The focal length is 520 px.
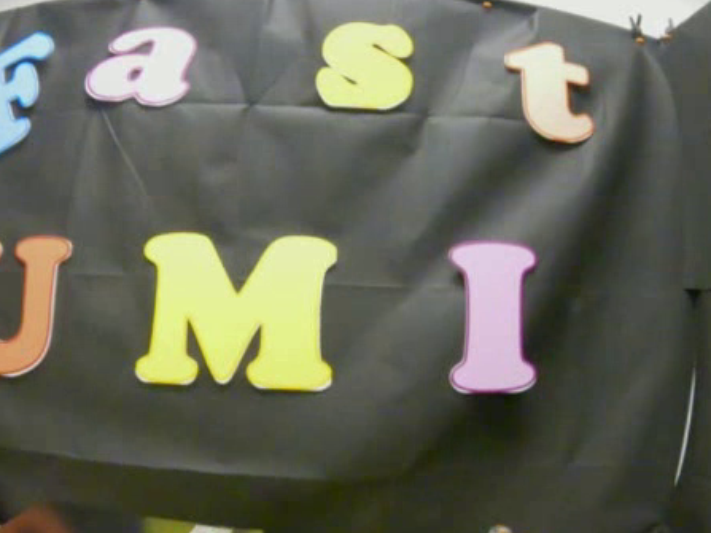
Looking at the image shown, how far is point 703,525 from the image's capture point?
674 millimetres

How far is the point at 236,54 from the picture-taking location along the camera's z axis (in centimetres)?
99.8

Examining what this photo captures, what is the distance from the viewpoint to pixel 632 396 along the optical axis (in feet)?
2.816

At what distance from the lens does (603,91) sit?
39.31 inches

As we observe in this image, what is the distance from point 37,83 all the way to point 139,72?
9.85 inches

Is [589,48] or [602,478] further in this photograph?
[589,48]

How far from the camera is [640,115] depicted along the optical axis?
0.978 metres

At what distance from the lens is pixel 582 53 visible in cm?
102.4

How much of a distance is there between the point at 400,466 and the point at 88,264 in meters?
0.722

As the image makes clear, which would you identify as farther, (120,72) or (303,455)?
(120,72)

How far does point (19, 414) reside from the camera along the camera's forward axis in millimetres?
787

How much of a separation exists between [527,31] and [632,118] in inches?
13.21

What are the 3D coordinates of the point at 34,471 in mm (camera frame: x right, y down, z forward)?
(-629, 419, 761)

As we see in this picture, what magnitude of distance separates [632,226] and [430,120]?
1.565 ft

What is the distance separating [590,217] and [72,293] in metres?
1.013

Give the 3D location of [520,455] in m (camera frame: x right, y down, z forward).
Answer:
(0.314, 0.392, 0.853)

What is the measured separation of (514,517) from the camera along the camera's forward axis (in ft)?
2.706

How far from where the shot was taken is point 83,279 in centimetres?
86.7

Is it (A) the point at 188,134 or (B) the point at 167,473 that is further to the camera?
(A) the point at 188,134

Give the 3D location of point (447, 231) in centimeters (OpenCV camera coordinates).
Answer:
(17.2, -7.7, 94.4)

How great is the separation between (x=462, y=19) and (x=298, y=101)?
0.456m
